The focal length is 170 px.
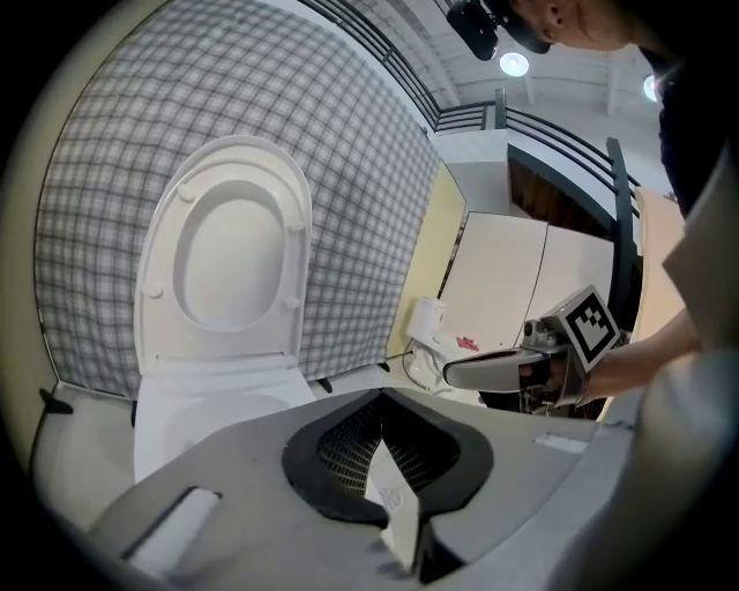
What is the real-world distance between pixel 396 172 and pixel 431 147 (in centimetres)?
46.9

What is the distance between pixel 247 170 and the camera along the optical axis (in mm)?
275

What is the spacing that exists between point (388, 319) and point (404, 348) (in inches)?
19.49

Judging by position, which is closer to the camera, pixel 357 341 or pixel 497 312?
pixel 357 341

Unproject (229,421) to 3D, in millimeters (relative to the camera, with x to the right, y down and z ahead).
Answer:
(-313, 275, 269)

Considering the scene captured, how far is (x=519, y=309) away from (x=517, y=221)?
89.3cm

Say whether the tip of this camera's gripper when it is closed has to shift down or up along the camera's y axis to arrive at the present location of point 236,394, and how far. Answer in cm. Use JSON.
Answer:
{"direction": "down", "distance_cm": 15.1}

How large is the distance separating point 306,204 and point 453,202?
4.803 feet

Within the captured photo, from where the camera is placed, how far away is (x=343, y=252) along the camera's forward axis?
2.639 ft

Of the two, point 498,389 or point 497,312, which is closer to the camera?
point 498,389

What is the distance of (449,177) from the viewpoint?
48.38 inches

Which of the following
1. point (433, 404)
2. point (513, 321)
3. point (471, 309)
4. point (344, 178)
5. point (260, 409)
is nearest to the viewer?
point (433, 404)

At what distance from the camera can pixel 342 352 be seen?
102.9cm

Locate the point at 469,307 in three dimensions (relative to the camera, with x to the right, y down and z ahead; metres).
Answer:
(0.997, 0.111, 1.651)

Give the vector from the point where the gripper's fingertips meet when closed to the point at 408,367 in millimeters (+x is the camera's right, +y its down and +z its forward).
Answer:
(304, 559, 1318)

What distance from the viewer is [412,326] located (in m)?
1.342

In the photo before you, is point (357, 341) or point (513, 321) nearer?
point (357, 341)

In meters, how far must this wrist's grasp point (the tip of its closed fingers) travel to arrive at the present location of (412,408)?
0.040

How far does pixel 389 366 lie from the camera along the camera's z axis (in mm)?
1418

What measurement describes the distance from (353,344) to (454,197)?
1.508 meters

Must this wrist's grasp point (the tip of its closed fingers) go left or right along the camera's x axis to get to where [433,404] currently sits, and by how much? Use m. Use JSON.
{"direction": "right", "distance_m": 0.022}

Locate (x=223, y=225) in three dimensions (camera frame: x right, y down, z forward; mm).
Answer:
(-335, -161, 307)

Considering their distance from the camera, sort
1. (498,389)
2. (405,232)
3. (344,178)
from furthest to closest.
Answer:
(405,232), (344,178), (498,389)

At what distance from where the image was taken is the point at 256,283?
388 mm

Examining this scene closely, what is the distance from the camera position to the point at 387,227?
0.950 m

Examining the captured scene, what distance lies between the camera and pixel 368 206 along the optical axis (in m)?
0.811

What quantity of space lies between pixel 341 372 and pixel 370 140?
1325 mm
